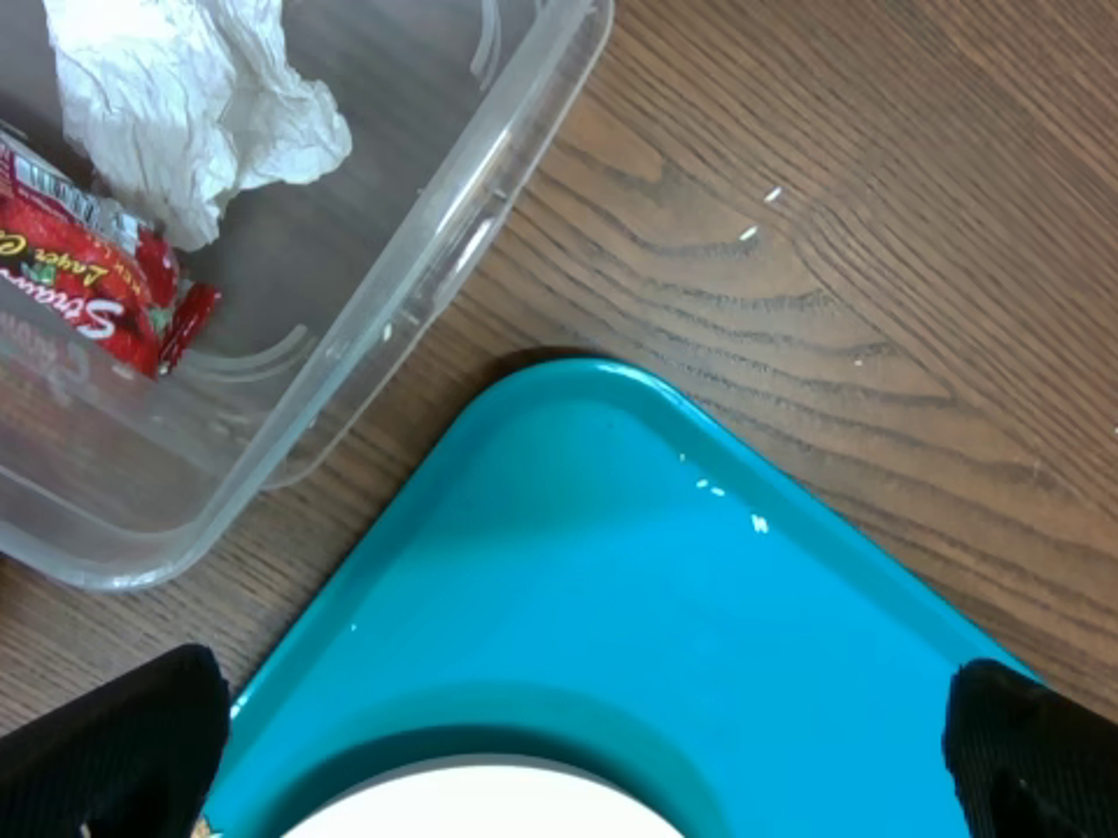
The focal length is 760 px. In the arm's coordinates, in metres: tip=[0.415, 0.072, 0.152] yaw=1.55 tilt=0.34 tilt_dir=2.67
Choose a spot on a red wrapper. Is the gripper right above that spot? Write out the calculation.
Red wrapper: at (57, 236)
Spot straight below the gripper: (513, 455)
Gap right in the image ≈ -0.117 m
Gap up in the image ≈ 0.065 m
Image right, in the arm's axes = (cos(yaw), sin(yaw)) = (cos(1.55), sin(1.55)) = (0.021, 1.000)
Image up, in the arm's axes = (-sin(yaw), cos(yaw)) = (-1.000, 0.021)
Move = gap right × image right + gap up × image up = -0.117 × (0.021, 1.000) + 0.065 × (-1.000, 0.021) = (-0.067, -0.116) m
Goal = tip + move = (0.415, 0.072) + (-0.067, -0.116) = (0.348, -0.044) m
Length of the move = √((-0.067)² + (-0.116)²) = 0.134 m
Lined up (within 0.02 m)? 0.134 ≥ 0.02, so no
